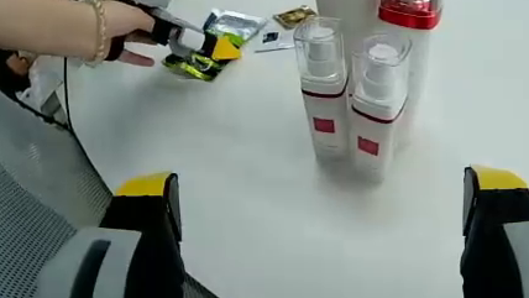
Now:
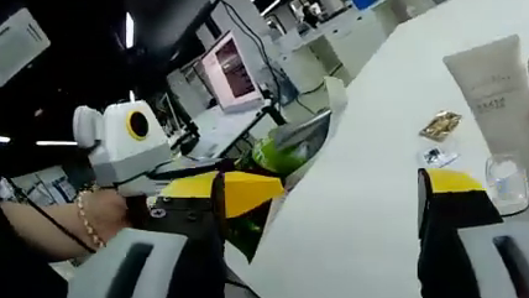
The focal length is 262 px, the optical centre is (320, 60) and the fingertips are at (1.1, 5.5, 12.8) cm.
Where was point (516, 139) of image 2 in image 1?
[348, 20]
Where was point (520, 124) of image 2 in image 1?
[358, 4]
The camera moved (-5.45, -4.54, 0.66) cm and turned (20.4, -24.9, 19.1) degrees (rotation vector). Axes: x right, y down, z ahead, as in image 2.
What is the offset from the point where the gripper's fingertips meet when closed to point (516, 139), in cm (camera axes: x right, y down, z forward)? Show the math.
In image 1: (348, 20)
Lens distortion: too large to triangulate
Estimated depth ≈ 15.5 cm
Right of the camera ≈ 15.2 cm
Down from the camera ≈ 6.1 cm
Offset = (right, down, depth) − fingertips = (15.2, 6.1, 15.5) − (1.1, 5.5, 12.8) = (14.1, 0.6, 2.7) cm
Would the fingertips close on that exact spot? no
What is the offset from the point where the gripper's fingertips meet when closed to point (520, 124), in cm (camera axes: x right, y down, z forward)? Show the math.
In image 1: (358, 4)
Lens distortion: too large to triangulate
Estimated depth ≈ 14.9 cm
Right of the camera ≈ 14.9 cm
Down from the camera ≈ 4.8 cm
Offset = (right, down, depth) − fingertips = (14.9, 4.8, 14.9) − (1.1, 5.5, 12.8) = (13.8, -0.7, 2.1) cm
Would the fingertips close on that exact spot? no
